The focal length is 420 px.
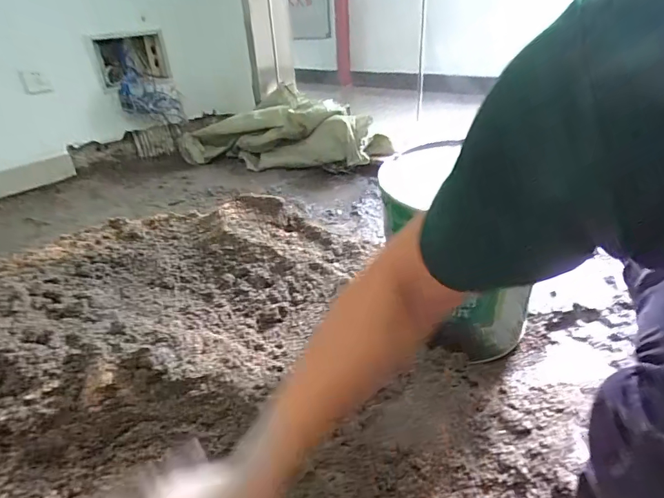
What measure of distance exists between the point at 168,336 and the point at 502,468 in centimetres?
51.5

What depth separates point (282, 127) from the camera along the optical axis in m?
1.70

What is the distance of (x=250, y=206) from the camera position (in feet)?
3.75

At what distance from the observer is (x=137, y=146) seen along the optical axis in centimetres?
193.6

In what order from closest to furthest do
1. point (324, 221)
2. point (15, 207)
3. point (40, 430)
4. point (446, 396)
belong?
point (40, 430) → point (446, 396) → point (324, 221) → point (15, 207)

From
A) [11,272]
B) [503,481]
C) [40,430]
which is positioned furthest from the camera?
[11,272]

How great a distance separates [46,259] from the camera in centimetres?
90.1

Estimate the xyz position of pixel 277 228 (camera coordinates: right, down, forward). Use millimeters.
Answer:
(-149, -57, 1130)

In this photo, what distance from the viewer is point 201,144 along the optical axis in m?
1.73

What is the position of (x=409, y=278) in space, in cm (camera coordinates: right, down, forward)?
(7.1, 2.8, 38.1)

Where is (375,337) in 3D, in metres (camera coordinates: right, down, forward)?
(0.042, 0.086, 0.407)

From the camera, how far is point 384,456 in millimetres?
586

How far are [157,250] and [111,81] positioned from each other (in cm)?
102.9

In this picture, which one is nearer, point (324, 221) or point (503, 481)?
point (503, 481)

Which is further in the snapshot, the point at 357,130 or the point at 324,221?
the point at 357,130

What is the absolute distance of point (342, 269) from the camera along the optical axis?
101.5 centimetres

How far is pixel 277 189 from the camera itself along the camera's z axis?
159.3 cm

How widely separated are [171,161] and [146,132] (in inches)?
9.55

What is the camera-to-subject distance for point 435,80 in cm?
240.8

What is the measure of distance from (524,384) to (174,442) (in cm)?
58.5

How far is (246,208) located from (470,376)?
2.335ft

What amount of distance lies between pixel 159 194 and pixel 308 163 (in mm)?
583

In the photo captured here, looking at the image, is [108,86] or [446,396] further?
[108,86]
